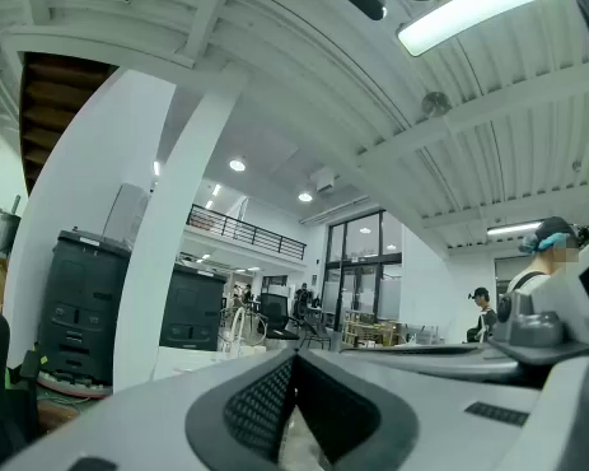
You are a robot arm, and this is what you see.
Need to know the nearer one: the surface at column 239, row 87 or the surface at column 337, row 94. The surface at column 239, row 87.
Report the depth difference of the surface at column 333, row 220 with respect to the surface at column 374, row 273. 174 cm.
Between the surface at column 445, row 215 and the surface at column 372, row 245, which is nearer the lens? The surface at column 445, row 215.
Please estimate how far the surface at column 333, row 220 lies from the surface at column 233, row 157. 432 cm.
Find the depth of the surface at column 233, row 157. 589 cm.
